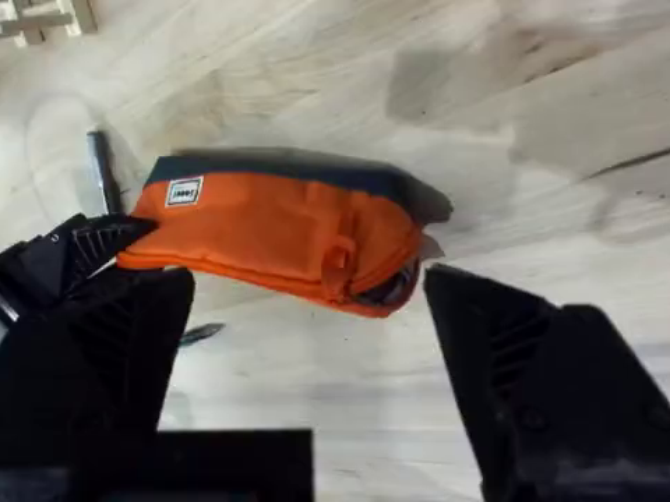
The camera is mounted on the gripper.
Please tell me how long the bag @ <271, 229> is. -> 228 millimetres
